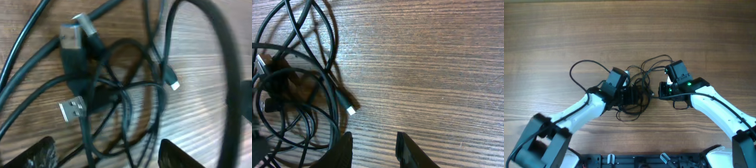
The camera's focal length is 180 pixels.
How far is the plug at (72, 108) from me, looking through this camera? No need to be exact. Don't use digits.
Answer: ten centimetres
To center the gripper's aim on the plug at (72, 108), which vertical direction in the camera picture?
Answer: up
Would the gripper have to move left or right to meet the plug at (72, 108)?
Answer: left
